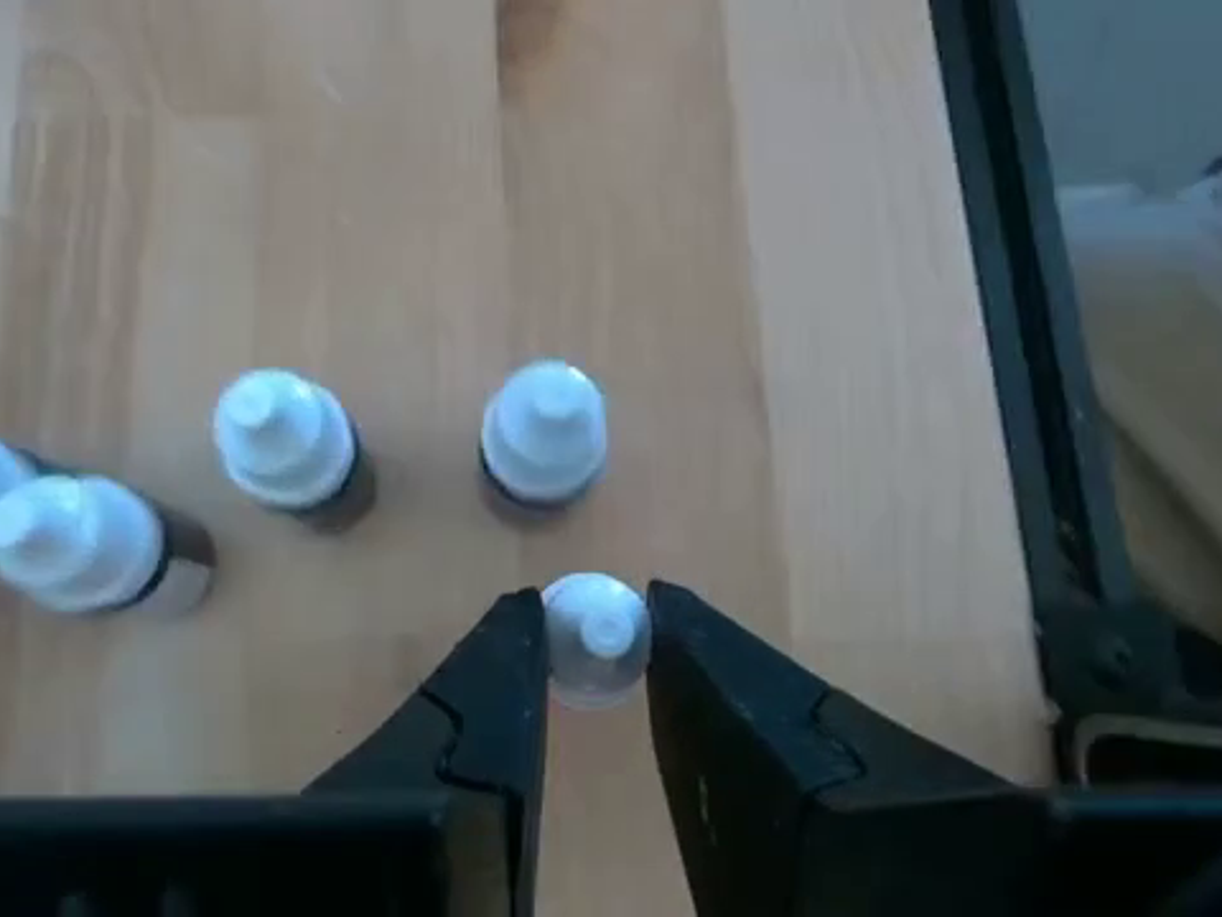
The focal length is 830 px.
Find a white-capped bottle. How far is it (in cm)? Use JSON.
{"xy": [87, 546], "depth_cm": 10.1}
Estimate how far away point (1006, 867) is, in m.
0.039
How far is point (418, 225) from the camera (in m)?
0.157
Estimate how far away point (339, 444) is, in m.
0.114
